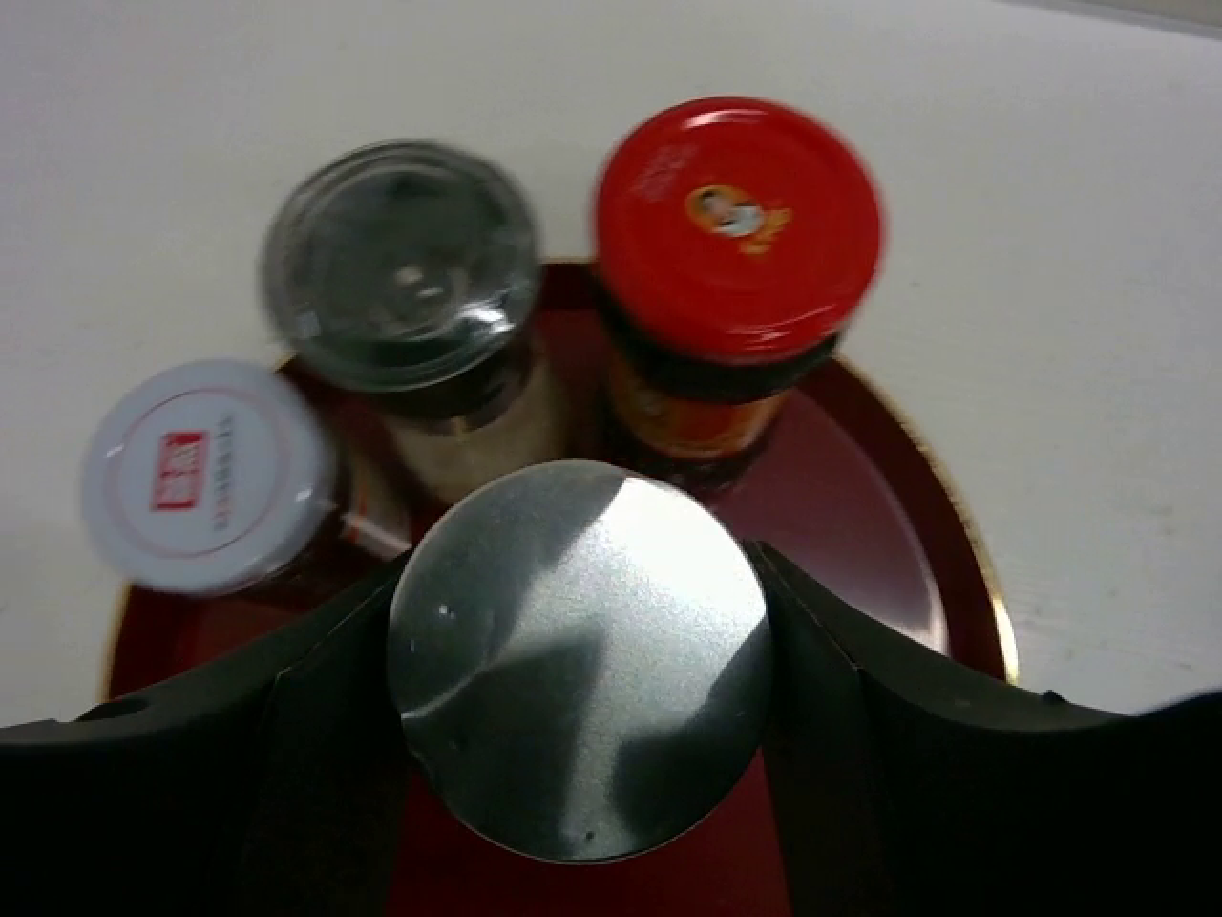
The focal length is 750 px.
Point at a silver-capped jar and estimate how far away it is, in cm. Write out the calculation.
Location: (401, 256)
Edges: (310, 366), (539, 269)
Apparent size = √((539 − 310)² + (366 − 269)²) = 249 px
Real size ≈ 5.3 cm
Depth = focal length × real size / apparent size = 750 × 5.3 / 249 = 16.0 cm
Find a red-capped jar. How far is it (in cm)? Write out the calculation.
Location: (736, 211)
Edges: (599, 301), (868, 286)
Apparent size = √((868 − 599)² + (301 − 286)²) = 269 px
Real size ≈ 5.9 cm
Depth = focal length × real size / apparent size = 750 × 5.9 / 269 = 16.4 cm
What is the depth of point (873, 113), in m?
0.342
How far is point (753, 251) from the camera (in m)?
0.163
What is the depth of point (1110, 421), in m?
0.301
